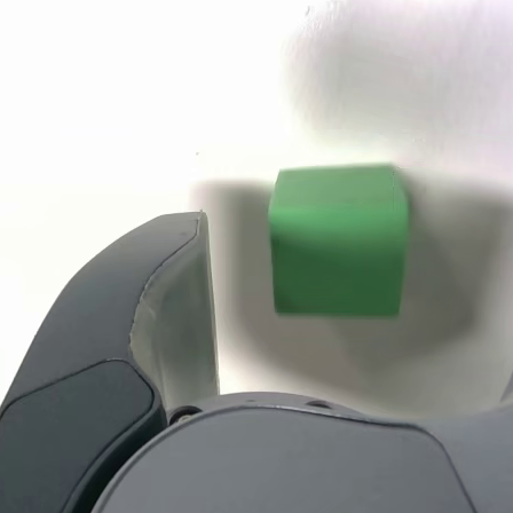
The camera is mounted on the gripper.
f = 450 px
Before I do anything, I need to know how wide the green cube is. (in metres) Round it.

0.04 meters

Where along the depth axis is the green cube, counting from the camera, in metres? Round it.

0.13 meters

